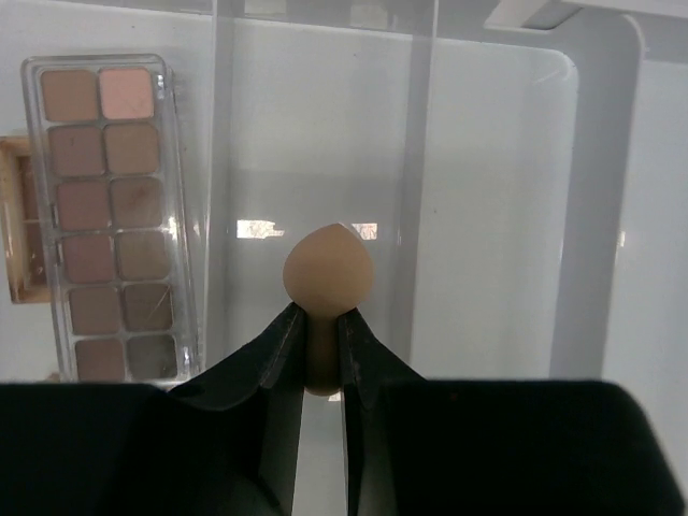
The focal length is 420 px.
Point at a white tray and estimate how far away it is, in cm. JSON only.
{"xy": [505, 215], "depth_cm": 19.5}
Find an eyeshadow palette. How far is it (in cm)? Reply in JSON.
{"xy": [108, 215], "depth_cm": 16.6}
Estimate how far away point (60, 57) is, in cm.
16.0
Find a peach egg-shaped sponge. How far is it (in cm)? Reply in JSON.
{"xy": [328, 274], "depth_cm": 13.0}
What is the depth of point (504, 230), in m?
0.195
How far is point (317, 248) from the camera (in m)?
0.132
